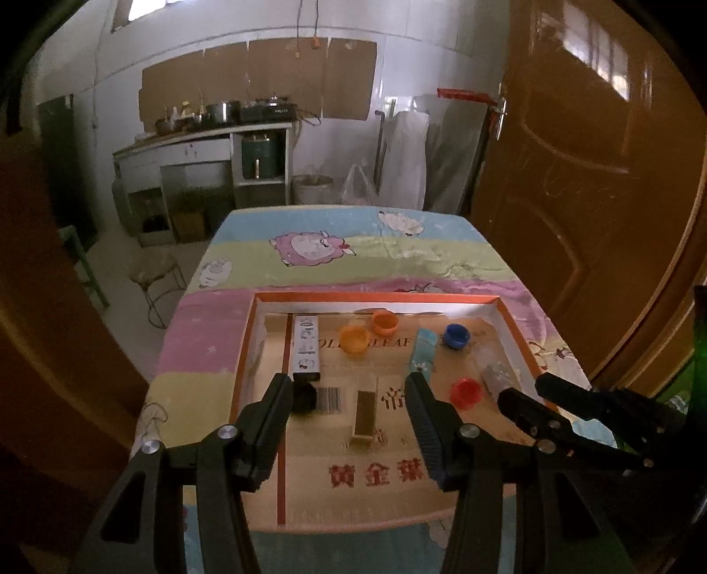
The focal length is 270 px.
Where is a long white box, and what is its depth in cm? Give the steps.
Position in the image: (306, 347)
Edge pixels: (291, 347), (319, 347)
Span in the image = 319 - 291 = 28 px
Physical span ~ 2.7 cm
Distance from the camera = focal length * physical span / span in the image = 270 * 2.7 / 28 = 26.0 cm
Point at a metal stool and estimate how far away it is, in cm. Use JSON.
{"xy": [155, 274], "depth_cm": 93.1}
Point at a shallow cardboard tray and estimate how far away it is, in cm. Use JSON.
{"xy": [376, 297], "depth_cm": 30.1}
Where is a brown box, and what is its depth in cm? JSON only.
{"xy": [365, 413], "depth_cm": 20.5}
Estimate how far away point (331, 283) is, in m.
0.357
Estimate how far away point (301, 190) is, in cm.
160.6
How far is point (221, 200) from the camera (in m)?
1.534
